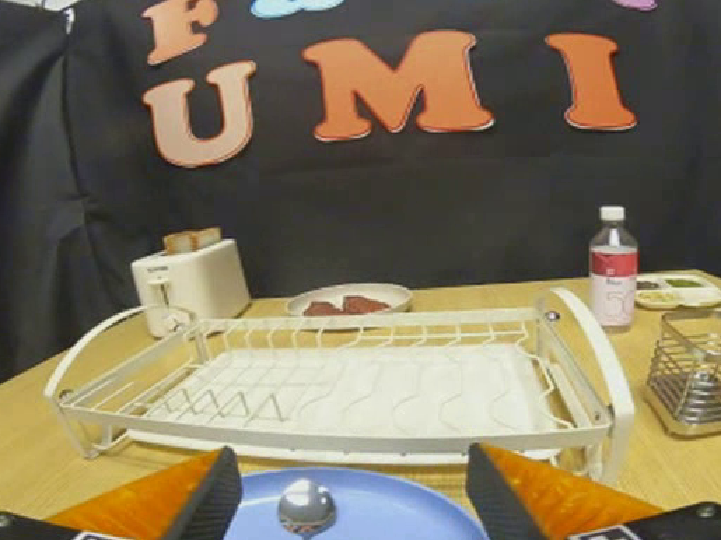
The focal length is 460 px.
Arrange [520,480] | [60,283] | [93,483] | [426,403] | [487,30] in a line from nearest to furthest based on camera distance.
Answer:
[520,480] → [93,483] → [426,403] → [487,30] → [60,283]

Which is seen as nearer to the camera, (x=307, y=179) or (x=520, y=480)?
(x=520, y=480)

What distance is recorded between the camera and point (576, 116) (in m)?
0.747

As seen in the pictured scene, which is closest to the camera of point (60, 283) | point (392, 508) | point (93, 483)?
point (392, 508)

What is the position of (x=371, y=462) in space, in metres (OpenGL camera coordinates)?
(0.010, -0.160, -0.306)

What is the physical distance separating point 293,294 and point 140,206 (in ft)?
1.384

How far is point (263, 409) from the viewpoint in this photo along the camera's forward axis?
1.339 feet

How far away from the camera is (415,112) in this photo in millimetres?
800

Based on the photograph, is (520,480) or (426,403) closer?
(520,480)

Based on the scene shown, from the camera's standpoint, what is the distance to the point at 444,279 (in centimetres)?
85.1

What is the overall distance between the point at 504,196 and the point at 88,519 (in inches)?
32.43

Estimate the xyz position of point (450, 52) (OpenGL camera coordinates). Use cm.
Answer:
(17.2, 47.2, -76.4)

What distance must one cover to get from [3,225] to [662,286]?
4.191ft

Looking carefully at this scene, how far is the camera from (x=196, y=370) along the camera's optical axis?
0.516m

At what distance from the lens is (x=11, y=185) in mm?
805

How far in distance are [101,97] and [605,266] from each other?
1.106 m

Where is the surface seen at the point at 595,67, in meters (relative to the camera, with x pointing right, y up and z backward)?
(0.454, 0.451, -0.718)

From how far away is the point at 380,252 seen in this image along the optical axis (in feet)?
2.834

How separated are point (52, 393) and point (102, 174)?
82.8cm

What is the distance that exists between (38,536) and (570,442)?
0.255m

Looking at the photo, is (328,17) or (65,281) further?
(65,281)

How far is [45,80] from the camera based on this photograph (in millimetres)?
868

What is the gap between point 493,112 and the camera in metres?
0.775
